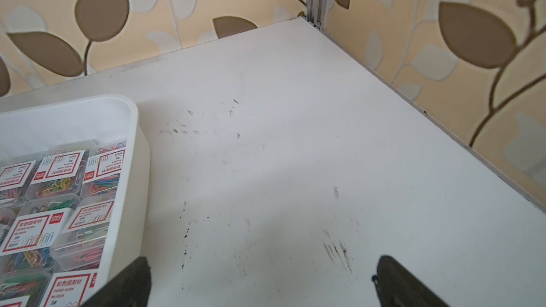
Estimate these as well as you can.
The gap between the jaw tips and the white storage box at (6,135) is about 34.5 cm.
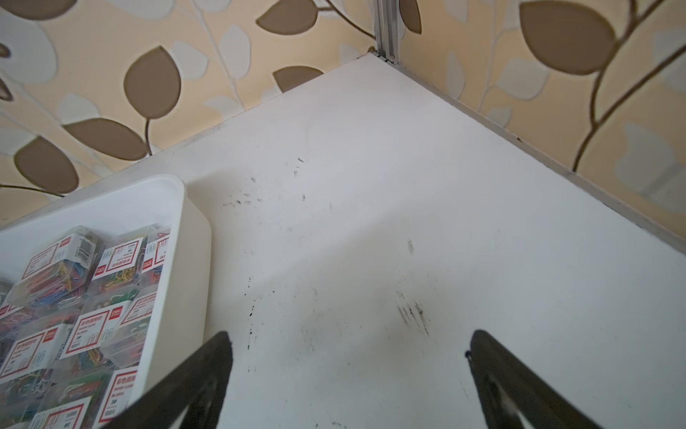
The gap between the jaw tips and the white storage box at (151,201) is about 30.9 cm.
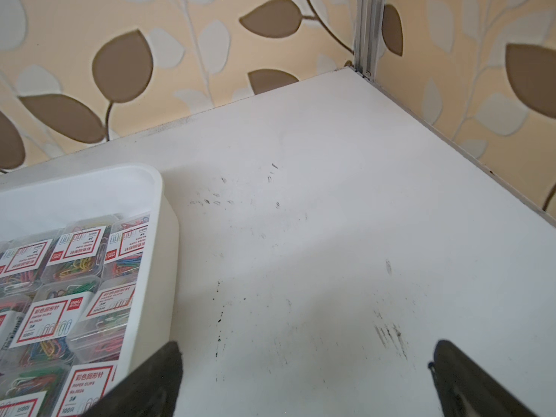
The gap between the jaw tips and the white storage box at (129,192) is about 28.5 cm.
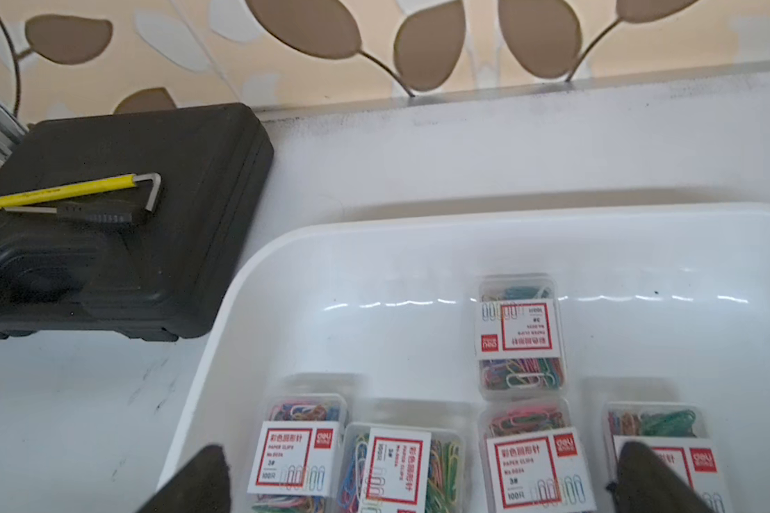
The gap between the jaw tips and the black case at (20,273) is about 43.1 cm.
